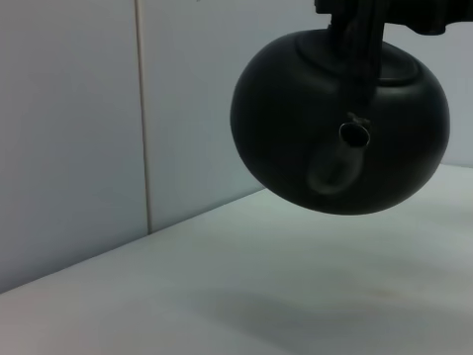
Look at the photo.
Would the spout make it through a 5 centimeters-wide passage? True or false?

True.

Okay, and how long is the spout? No need to be exact.

4 centimeters.

Quick one: depth of the teapot? No need to be exact.

29 centimeters.

